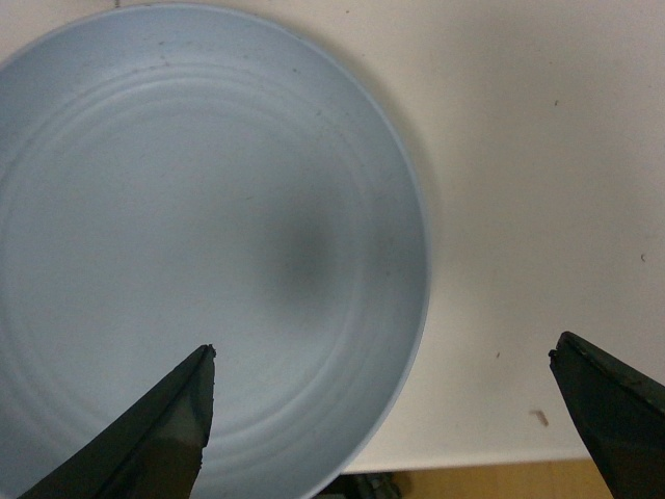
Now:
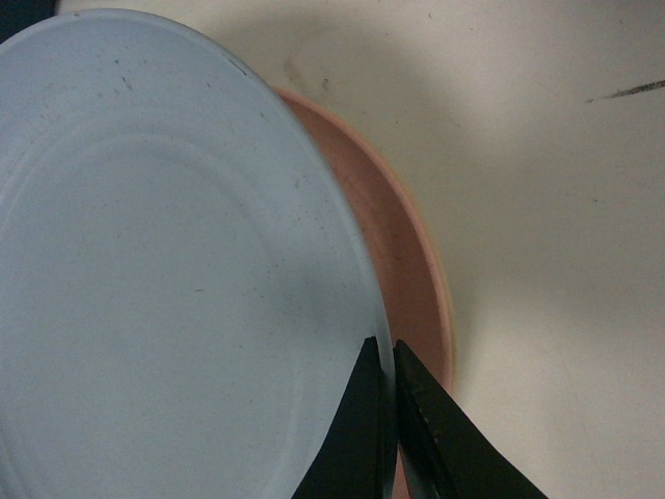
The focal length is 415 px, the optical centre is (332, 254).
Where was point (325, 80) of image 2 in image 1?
out of view
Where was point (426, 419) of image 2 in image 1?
on the gripper
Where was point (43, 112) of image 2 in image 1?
out of view
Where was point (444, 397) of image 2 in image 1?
on the gripper
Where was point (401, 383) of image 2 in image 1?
on the gripper
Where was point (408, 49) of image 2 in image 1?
out of view
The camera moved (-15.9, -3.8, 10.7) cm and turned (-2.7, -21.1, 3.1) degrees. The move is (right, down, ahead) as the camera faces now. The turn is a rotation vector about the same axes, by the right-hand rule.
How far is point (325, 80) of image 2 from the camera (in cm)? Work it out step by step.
In image 1: out of view, so can't triangulate
Depth ≈ 19.6 cm
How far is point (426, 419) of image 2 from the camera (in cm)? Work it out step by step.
In image 1: it moves with the camera, so can't triangulate
Depth ≈ 7.4 cm
